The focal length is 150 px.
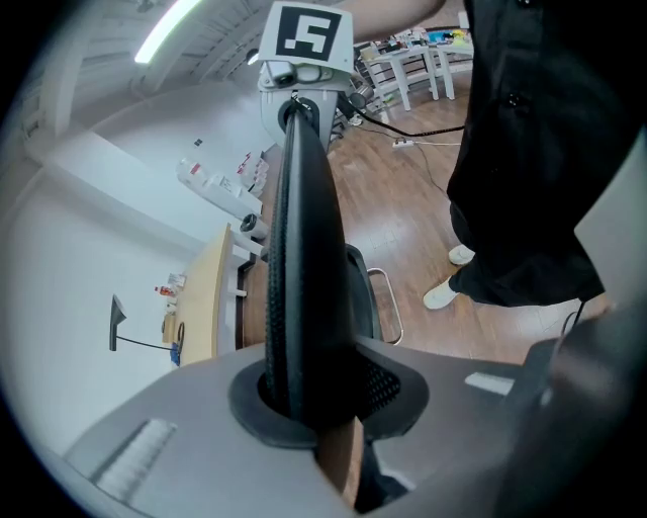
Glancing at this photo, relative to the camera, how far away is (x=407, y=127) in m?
1.326

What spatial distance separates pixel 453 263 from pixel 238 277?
218.2 cm

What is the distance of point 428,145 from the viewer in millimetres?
1116

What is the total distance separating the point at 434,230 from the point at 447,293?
44.1cm

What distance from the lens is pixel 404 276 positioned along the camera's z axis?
0.905 meters

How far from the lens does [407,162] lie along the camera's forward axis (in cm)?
117.4

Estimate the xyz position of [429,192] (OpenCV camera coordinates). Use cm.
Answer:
(80.9, -49.9, 98.7)

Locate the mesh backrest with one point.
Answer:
[303,252]

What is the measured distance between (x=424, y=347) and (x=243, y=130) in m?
5.514

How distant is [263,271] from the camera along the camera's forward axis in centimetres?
172.2

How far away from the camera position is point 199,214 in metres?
1.351

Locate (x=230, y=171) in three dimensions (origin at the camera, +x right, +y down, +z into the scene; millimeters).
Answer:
(-1763, -1628, 2397)

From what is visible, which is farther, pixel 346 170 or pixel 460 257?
pixel 346 170

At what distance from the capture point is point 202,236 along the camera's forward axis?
4.312 feet

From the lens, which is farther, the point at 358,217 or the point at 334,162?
the point at 334,162

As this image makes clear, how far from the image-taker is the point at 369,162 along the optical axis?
141.8cm

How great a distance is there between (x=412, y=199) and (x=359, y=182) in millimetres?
566

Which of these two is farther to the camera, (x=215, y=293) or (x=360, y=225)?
(x=360, y=225)
